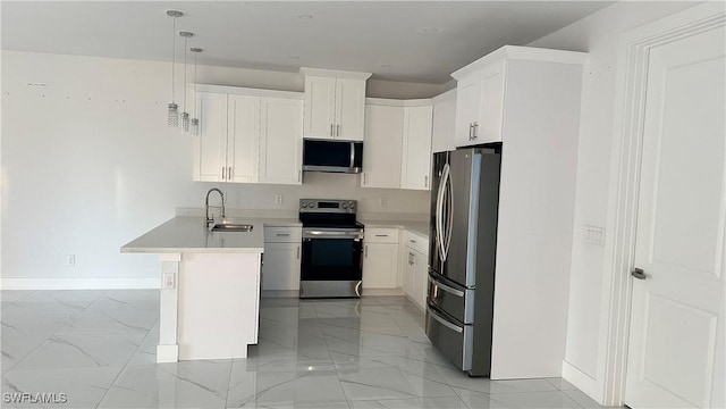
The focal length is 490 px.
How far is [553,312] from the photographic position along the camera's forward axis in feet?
11.4

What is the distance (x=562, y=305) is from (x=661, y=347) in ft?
2.38

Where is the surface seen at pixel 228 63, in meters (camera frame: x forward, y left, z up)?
(5.39, 1.49, 1.56)

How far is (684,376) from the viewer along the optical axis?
2670 millimetres

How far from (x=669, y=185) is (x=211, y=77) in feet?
15.3

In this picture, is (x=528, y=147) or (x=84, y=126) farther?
(x=84, y=126)

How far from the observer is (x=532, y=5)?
324 cm

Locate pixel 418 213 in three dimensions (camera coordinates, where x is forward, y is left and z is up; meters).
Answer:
(6.22, -0.70, -0.11)

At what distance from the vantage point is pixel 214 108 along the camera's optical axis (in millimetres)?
5270

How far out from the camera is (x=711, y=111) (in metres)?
2.54

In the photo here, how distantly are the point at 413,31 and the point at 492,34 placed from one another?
0.64 m

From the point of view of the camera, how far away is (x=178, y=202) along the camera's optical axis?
5.59 metres

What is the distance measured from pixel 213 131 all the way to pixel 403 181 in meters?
2.21

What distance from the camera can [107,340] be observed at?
12.9 ft

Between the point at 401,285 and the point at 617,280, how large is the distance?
9.62 feet

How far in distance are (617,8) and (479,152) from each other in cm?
123

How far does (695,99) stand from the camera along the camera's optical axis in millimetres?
2637

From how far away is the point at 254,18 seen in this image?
3.76 metres

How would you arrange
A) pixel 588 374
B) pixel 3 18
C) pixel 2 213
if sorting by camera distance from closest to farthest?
pixel 588 374, pixel 3 18, pixel 2 213

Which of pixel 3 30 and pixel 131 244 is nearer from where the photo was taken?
pixel 131 244

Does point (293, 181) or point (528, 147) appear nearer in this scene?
point (528, 147)

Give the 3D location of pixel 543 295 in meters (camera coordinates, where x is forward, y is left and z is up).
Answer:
(3.46, -1.28, -0.65)

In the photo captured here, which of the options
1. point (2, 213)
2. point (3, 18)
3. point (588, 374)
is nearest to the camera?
point (588, 374)
